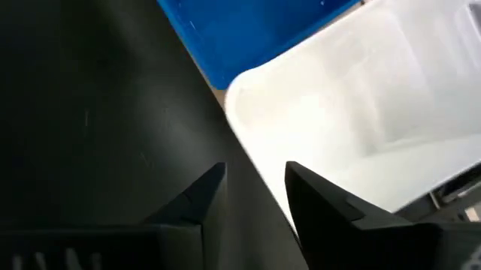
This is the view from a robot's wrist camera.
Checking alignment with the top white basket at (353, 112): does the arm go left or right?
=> Right.
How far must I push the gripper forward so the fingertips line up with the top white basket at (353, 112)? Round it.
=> About 0.13 meters.
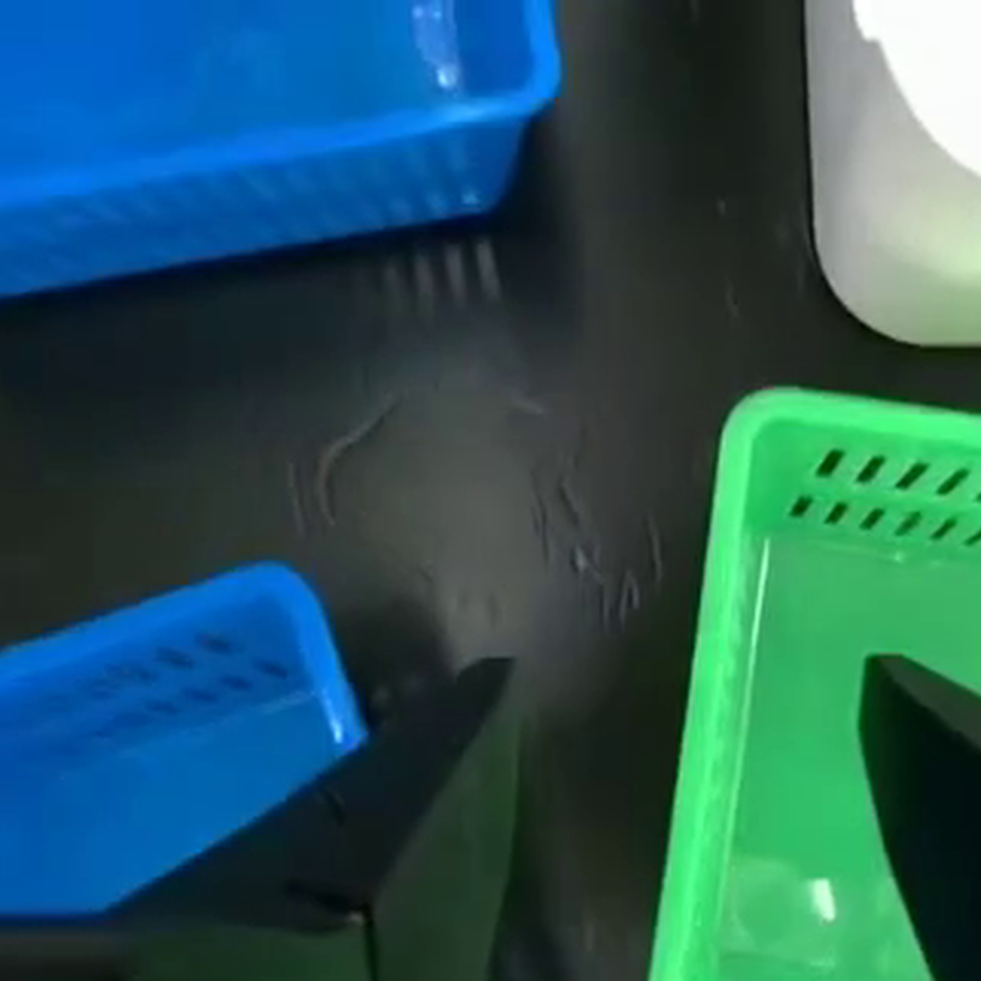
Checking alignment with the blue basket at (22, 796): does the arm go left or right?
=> Left.
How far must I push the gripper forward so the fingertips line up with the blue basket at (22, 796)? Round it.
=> About 0.07 meters.
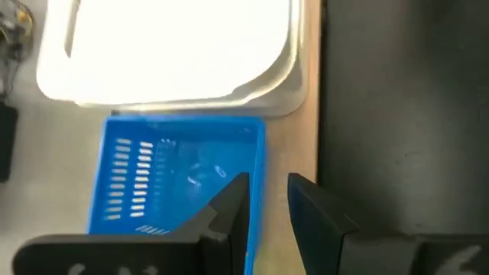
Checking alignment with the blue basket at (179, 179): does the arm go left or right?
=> Left.
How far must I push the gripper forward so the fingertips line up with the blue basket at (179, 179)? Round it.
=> About 0.12 meters.
